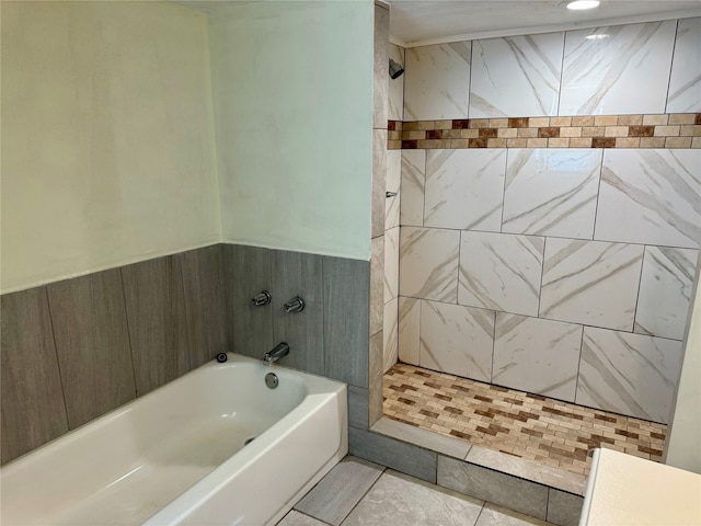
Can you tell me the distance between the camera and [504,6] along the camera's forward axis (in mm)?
2059

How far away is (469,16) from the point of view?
2244mm

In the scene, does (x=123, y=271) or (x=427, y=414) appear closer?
(x=123, y=271)

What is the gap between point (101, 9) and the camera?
72.7 inches

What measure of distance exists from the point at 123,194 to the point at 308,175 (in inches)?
31.3

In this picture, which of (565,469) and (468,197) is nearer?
(565,469)

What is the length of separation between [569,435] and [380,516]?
1078 millimetres

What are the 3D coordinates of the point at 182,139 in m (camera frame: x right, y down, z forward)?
(-0.79, -0.58, 2.27)

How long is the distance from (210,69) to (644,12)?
6.66 ft

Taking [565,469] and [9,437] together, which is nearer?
[9,437]

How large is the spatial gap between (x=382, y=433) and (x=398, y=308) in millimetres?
1041

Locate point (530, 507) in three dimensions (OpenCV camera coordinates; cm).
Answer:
(75, 102, 201)

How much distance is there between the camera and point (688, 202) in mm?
2305

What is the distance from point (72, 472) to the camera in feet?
6.17

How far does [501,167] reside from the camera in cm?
270

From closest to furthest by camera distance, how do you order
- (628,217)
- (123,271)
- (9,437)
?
(9,437), (123,271), (628,217)

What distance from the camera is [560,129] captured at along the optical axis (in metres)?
2.52

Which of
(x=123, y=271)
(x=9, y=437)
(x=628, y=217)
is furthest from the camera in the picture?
(x=628, y=217)

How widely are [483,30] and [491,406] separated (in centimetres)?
203

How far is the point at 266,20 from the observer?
85.7 inches

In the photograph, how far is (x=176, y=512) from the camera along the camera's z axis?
1523 mm

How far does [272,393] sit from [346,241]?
2.95 feet

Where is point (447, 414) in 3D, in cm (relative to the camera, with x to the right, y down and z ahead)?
(52, 82, 260)
